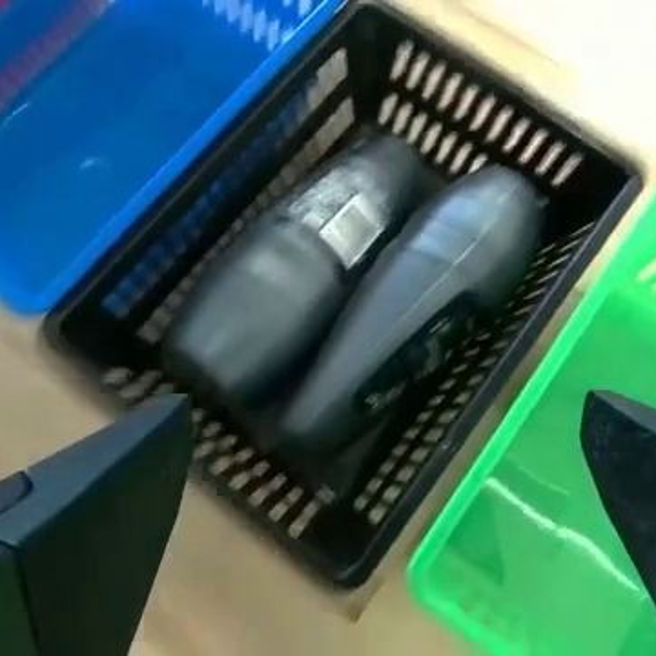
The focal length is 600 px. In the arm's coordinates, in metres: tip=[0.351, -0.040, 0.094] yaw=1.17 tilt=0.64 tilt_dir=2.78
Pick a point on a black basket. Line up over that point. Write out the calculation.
Black basket: pixel (367, 545)
Where the gripper would land: (388, 455)
Gap right in the picture: about -0.007 m
Gap up in the picture: about -0.025 m
Picture right, in the arm's axes = (cos(yaw), sin(yaw)) = (cos(1.17), sin(1.17)) = (0.390, 0.921)
Picture up, in the arm's axes = (-sin(yaw), cos(yaw)) = (-0.921, 0.390)
Move = gap right * picture right + gap up * picture up = -0.007 * (0.390, 0.921) + (-0.025) * (-0.921, 0.390) = (0.020, -0.016) m
Target = tip + move = (0.351, -0.040) + (0.020, -0.016) = (0.371, -0.056) m
Distance to move = sqrt(0.020^2 + (-0.016)^2) = 0.026 m
Lined up to begin with (within 0.02 m)? 0.026 >= 0.02, so no
